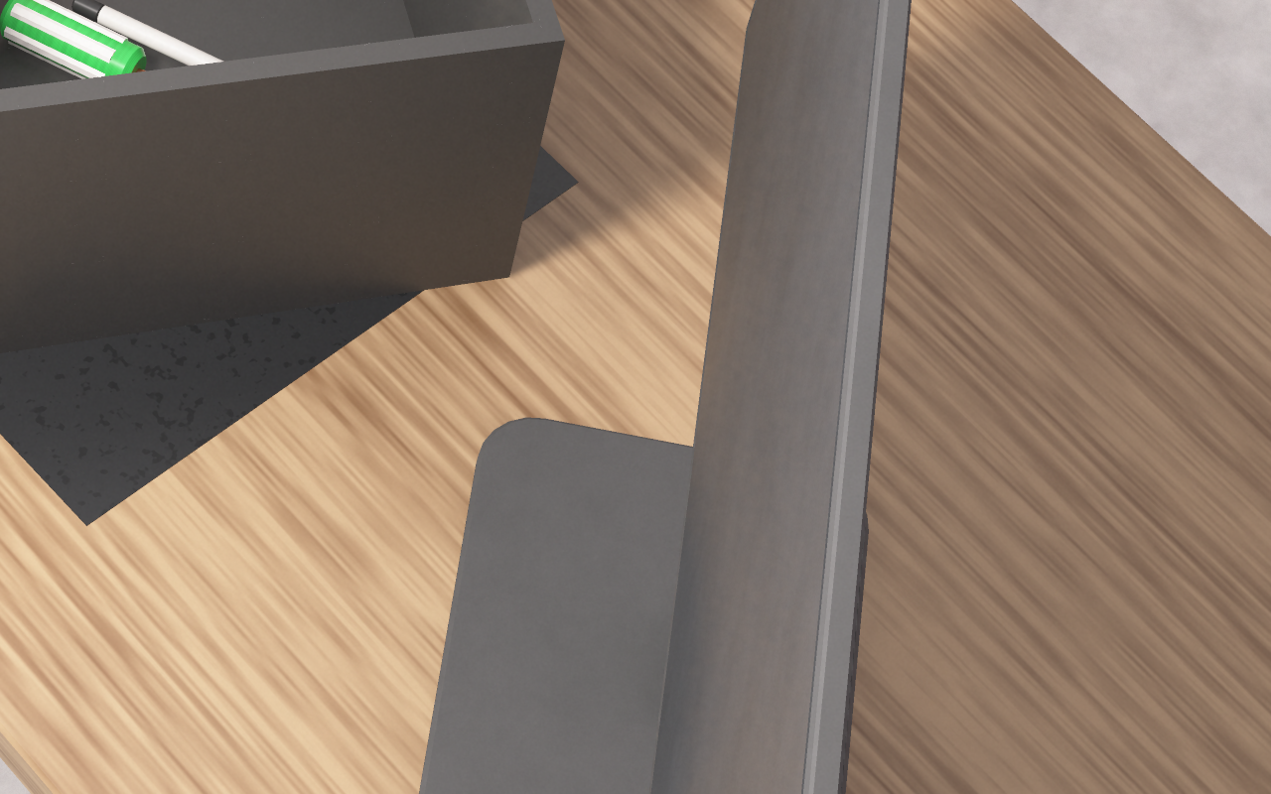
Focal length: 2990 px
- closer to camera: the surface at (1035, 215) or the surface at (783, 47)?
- the surface at (783, 47)
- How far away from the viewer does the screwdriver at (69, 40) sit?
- 132 centimetres
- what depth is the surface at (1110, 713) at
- 126 centimetres
